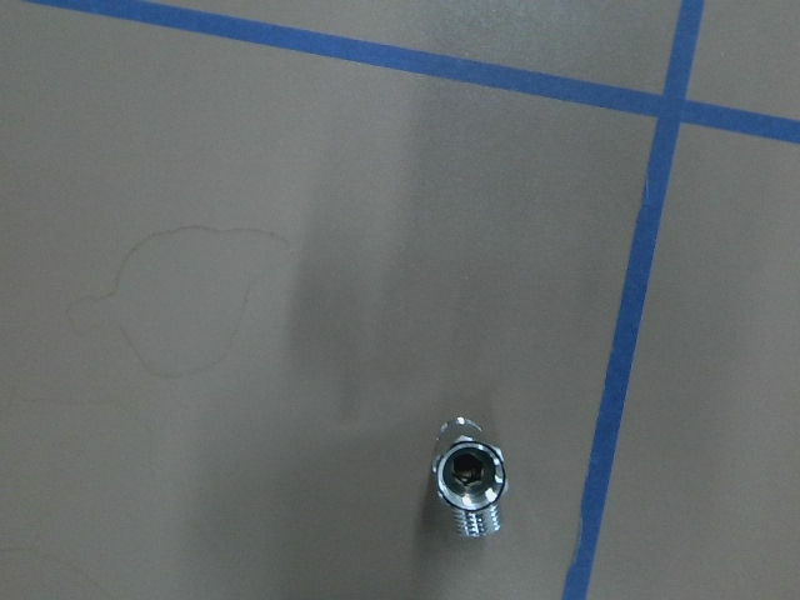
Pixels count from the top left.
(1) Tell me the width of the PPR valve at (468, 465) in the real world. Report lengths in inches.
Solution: Close to 1.1 in.
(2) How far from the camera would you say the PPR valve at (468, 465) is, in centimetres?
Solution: Somewhere near 22.5 cm.
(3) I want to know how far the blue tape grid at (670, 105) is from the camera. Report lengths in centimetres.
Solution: The depth is 24.9 cm.
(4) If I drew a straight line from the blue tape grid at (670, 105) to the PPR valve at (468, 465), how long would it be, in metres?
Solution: That's roughly 0.176 m.
